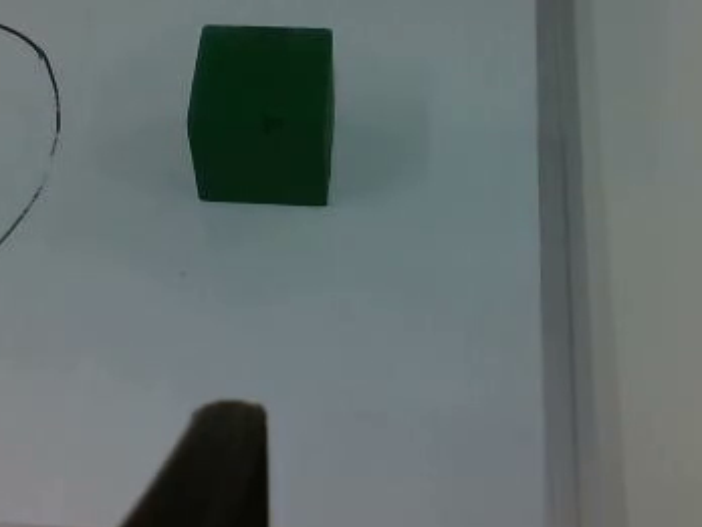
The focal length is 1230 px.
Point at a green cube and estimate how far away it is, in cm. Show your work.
Pixel: (263, 79)
Endpoints: (256, 203), (264, 26)
Apparent size = √((264 - 256)² + (203 - 26)²) = 177 px
True size ≈ 6.6 cm
Depth = focal length · true size / apparent size = 1230 · 6.6 / 177 = 45.9 cm
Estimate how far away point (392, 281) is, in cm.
44.0
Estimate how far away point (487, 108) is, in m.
0.492
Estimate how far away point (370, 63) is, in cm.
51.0
